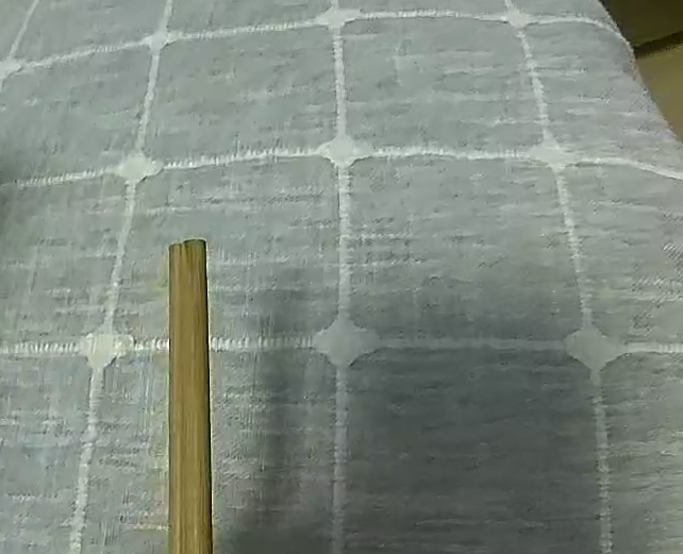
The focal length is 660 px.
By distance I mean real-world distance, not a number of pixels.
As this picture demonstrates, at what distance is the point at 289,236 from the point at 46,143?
0.109 meters

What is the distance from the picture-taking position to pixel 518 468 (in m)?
0.162

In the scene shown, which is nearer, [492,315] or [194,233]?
[492,315]

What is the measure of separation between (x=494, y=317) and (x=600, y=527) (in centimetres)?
6.5

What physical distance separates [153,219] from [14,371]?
0.221 feet

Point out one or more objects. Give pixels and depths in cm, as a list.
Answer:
- grey checked tablecloth (454, 98): 22.7 cm

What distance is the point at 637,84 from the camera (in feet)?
0.748

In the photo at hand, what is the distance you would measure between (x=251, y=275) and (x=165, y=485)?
0.067 m

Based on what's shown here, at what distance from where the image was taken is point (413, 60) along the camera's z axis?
0.238 metres

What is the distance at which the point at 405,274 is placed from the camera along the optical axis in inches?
7.61

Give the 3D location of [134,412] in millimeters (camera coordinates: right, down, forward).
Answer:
(-58, 38, 176)

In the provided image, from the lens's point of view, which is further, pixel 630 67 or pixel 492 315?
pixel 630 67

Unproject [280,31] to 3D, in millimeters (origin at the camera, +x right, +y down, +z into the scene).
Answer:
(-20, -100, 252)

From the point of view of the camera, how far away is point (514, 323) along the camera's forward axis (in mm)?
184

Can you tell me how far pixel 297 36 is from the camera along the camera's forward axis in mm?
249

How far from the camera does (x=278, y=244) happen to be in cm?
20.1

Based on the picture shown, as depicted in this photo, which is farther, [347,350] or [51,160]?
[51,160]

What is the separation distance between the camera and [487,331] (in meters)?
0.183
